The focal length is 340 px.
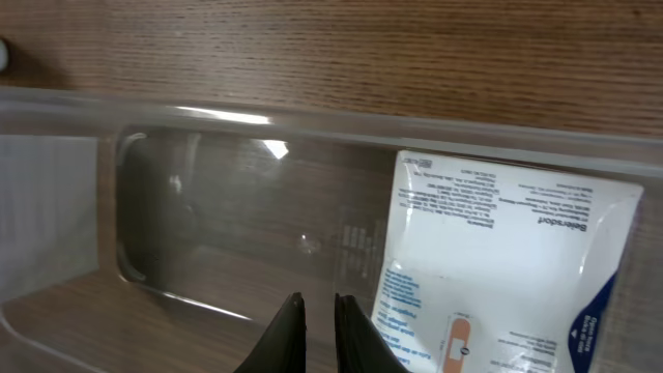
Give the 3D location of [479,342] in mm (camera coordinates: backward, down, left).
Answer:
(-127, 60, -57)

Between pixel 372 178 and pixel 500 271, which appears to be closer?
pixel 500 271

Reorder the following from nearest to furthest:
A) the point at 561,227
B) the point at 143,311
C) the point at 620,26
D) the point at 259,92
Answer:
the point at 561,227
the point at 620,26
the point at 259,92
the point at 143,311

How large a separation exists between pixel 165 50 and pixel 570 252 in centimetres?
23.4

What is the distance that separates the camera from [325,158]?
0.184 meters

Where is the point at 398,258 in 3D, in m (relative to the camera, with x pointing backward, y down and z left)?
(-0.135, 0.029, -0.028)

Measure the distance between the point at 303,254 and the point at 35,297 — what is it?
24.0 centimetres

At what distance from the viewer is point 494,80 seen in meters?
0.156

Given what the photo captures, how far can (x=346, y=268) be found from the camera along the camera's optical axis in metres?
0.188

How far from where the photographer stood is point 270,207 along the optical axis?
0.647 ft

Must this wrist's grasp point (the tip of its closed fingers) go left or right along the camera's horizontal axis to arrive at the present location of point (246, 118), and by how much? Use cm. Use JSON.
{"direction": "left", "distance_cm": 4.8}

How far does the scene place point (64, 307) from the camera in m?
0.261

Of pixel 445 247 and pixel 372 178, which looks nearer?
pixel 445 247

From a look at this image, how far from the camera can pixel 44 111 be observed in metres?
0.246

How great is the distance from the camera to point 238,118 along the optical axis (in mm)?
197

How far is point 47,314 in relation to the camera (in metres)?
0.268

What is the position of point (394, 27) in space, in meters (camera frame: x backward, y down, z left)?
(-0.167, -0.079, -0.033)

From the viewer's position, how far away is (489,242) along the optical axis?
0.400 ft

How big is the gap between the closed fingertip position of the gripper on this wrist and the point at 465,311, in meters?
0.063

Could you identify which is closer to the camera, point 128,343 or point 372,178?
point 372,178

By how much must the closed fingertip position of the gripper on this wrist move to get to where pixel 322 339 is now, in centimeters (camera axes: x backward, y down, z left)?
(-10.2, 5.6, 0.3)

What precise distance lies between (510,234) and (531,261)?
0.012 metres

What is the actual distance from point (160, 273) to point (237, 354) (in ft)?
0.250

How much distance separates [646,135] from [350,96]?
0.429ft

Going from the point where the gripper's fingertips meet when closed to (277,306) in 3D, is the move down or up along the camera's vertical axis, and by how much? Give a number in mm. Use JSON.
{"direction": "down", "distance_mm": 38}

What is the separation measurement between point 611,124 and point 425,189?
0.300 ft

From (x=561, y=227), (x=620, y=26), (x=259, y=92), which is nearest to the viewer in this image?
(x=561, y=227)
